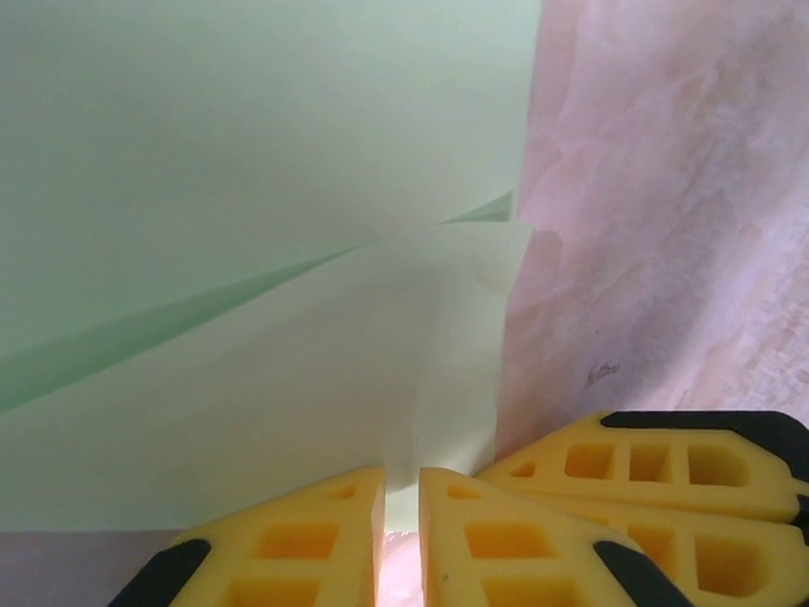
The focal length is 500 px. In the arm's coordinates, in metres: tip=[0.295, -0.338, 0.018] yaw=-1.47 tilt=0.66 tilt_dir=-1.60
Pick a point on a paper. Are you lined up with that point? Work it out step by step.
Paper: at (363, 363)
Going straight down, the gripper lands at: (394, 483)
Error right in the image ≈ -0.006 m
Error up in the image ≈ 0.031 m
Image right, in the arm's axes = (cos(yaw), sin(yaw)) = (cos(-1.47), sin(-1.47)) = (0.101, -0.995)
Image up, in the arm's axes = (-sin(yaw), cos(yaw)) = (0.995, 0.101)
Move = error right · image right + error up · image up = -0.006 · (0.101, -0.995) + 0.031 · (0.995, 0.101) = (0.030, 0.009) m
Target = tip + move = (0.295, -0.338) + (0.030, 0.009) = (0.325, -0.329) m
Distance to move = √(0.030² + 0.009²) = 0.031 m
Lined up (within 0.02 m)? 0.031 ≥ 0.02, so no
